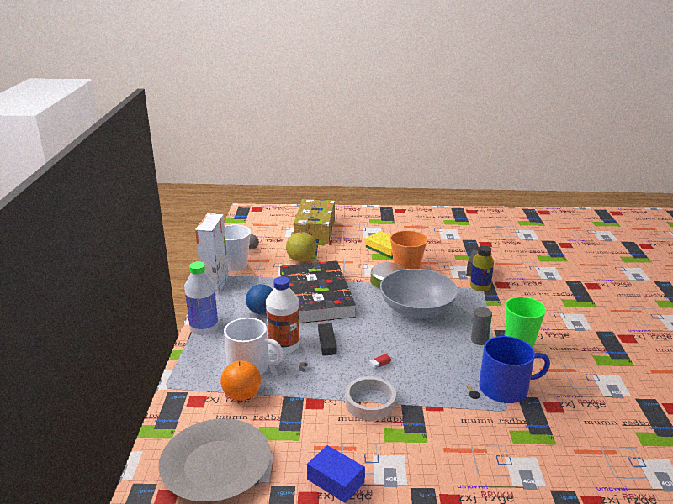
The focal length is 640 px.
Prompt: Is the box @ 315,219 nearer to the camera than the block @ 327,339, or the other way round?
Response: block

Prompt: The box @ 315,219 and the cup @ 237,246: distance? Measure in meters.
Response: 0.25

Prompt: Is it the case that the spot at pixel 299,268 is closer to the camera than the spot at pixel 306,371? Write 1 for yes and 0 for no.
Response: 0

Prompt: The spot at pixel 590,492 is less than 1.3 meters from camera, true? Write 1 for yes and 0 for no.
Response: 1

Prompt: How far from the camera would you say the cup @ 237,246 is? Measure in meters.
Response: 1.53

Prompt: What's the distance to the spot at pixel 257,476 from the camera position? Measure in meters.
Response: 0.98

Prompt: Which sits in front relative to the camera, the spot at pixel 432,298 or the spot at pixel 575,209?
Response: spot at pixel 432,298

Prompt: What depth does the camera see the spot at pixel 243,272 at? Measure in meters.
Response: 1.57

